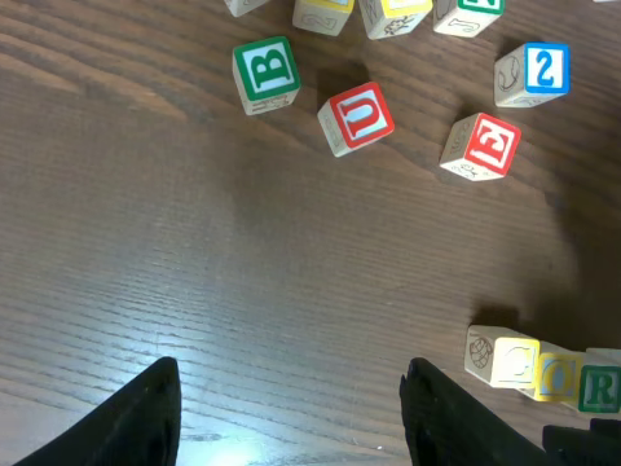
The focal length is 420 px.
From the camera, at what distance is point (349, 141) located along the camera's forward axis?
233mm

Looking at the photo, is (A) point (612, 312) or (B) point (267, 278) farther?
(A) point (612, 312)

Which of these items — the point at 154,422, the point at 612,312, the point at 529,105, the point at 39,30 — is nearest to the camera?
the point at 154,422

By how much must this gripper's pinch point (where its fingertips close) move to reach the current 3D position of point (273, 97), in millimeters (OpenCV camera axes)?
(-14, -107, 132)

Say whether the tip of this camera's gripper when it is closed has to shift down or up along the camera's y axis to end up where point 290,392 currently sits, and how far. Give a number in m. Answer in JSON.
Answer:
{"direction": "down", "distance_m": 0.066}

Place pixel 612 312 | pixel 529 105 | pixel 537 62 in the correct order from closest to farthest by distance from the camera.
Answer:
pixel 537 62, pixel 529 105, pixel 612 312

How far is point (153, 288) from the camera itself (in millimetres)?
243

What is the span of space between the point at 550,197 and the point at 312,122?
171 mm

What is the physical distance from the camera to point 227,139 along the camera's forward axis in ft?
0.819

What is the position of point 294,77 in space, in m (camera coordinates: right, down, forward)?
(-0.009, -0.084, 0.226)

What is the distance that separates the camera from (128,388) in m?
0.074

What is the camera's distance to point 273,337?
0.258 metres

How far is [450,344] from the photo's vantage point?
11.05 inches

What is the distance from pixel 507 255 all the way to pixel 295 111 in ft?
0.556

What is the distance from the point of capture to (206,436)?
0.251 metres

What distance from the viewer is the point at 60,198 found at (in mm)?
232

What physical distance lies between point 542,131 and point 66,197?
0.306 metres

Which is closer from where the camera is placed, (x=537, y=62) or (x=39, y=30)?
(x=39, y=30)

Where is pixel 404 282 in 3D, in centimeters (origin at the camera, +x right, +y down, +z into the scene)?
(6.0, 3.2, 27.4)

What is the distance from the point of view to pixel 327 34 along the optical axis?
0.259 m

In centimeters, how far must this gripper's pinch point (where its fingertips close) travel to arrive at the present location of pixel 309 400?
18.3

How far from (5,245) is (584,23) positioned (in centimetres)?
39.5

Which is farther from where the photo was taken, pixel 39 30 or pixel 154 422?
pixel 39 30

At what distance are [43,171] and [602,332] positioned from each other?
0.378m

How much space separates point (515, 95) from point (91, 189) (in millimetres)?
260

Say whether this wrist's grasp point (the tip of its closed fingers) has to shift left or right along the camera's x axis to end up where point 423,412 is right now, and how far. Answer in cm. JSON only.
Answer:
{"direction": "right", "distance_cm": 2.8}

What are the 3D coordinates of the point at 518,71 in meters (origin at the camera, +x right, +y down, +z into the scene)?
(0.125, -0.097, 0.259)
